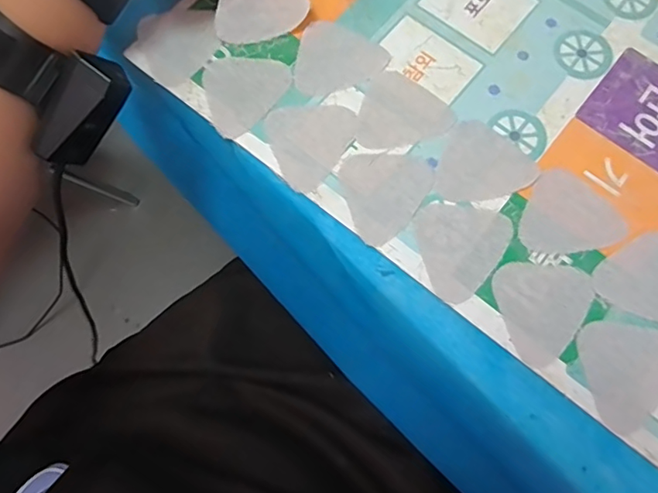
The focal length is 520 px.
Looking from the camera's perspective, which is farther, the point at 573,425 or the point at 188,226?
the point at 188,226

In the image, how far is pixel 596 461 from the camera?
0.285m

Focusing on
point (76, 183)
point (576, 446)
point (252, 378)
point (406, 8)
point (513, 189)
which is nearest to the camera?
point (576, 446)

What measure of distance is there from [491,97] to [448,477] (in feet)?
0.887

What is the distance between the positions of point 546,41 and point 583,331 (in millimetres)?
205

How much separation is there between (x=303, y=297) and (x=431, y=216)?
0.427 ft

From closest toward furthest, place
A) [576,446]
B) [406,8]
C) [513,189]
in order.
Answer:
[576,446]
[513,189]
[406,8]

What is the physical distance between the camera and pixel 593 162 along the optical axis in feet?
1.117

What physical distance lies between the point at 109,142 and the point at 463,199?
3.123 feet

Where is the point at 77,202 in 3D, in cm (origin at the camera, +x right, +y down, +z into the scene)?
(-52.9, -9.2, 110.8)

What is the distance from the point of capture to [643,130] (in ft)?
1.142

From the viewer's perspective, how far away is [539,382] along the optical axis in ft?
0.980

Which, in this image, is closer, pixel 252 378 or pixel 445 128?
pixel 445 128

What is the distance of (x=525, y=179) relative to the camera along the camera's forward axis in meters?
0.336

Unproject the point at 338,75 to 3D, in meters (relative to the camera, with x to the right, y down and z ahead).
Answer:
(0.007, -0.116, 0.359)

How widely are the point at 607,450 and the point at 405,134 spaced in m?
0.223

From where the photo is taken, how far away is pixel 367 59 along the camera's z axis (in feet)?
1.196

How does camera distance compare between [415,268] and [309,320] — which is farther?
[309,320]

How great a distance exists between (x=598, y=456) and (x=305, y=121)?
0.267 metres

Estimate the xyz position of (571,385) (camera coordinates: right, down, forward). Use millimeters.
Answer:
(139, 80, 296)

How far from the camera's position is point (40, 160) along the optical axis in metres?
0.341

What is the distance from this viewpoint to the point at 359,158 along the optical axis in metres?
0.340

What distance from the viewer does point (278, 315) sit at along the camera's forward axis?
1.504 ft
